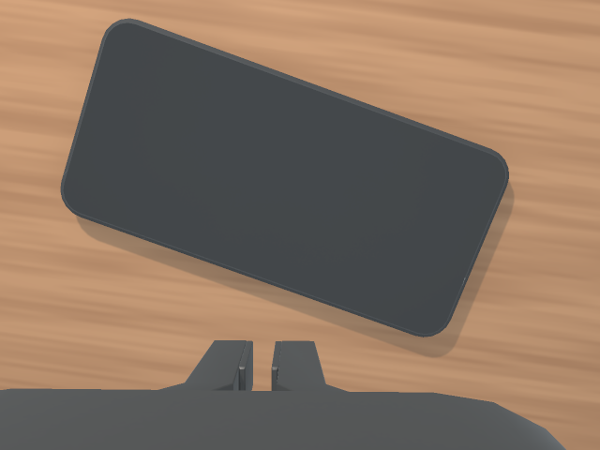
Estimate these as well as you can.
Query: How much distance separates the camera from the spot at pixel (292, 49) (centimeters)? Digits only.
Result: 19.2
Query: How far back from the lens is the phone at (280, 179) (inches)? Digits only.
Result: 7.5
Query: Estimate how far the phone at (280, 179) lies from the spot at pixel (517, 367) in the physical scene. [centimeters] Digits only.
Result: 12.1
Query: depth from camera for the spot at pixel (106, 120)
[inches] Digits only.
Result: 7.4
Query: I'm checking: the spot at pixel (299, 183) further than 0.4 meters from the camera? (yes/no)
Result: No
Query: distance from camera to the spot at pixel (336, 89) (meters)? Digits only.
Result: 0.193
